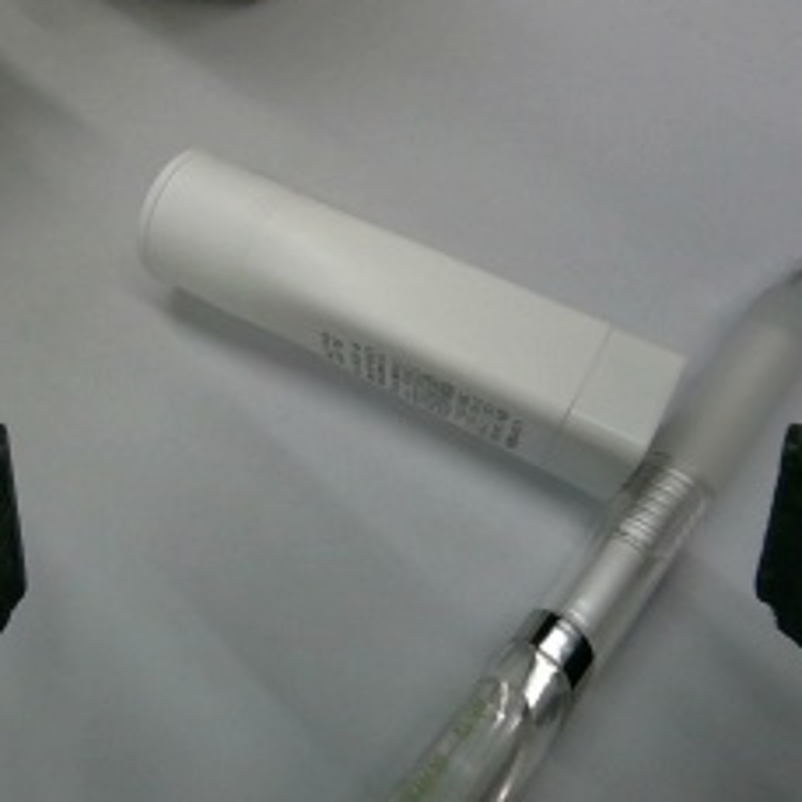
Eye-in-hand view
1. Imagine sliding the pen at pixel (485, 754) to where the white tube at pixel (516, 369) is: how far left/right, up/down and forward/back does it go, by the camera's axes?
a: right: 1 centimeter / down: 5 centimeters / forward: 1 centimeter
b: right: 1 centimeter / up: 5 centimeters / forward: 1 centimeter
b
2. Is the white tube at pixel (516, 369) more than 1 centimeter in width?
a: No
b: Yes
b
